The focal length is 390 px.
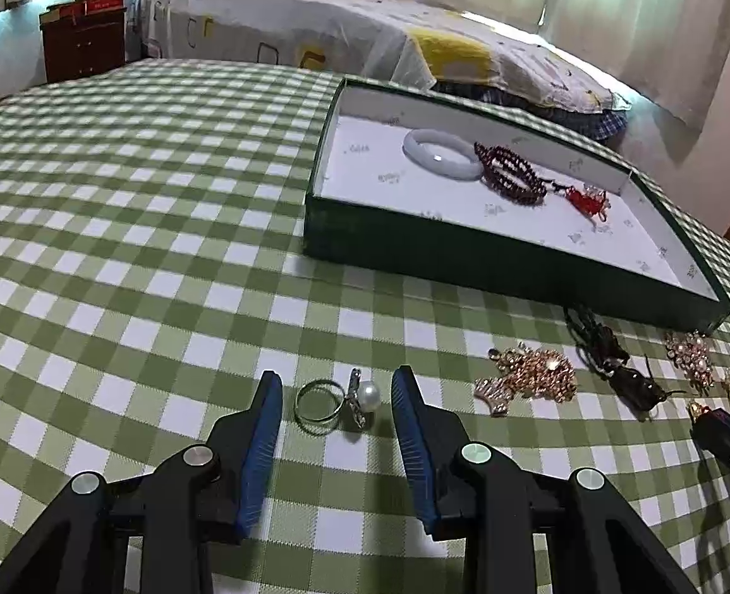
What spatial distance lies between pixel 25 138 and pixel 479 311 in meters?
0.385

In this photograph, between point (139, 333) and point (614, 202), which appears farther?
point (614, 202)

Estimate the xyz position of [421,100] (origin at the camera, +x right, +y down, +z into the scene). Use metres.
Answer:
(0.053, -0.177, 0.316)

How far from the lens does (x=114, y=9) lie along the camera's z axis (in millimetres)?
1199

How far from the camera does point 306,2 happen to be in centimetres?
62.0

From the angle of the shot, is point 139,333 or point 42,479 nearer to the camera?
point 42,479

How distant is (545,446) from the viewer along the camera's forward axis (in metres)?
0.140

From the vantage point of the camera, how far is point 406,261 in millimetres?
186

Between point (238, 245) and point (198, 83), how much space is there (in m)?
0.284

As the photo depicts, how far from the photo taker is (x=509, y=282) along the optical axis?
193 millimetres

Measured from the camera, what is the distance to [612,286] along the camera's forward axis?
18.9 cm

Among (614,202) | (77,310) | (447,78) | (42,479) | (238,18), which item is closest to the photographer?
(42,479)

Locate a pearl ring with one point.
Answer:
[339,399]

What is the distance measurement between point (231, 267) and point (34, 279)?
0.104 m

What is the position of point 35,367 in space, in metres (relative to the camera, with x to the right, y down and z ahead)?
(-0.130, 0.030, 0.111)

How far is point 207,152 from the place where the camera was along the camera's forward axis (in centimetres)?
24.0

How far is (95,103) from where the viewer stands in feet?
0.929

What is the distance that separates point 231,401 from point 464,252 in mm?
122
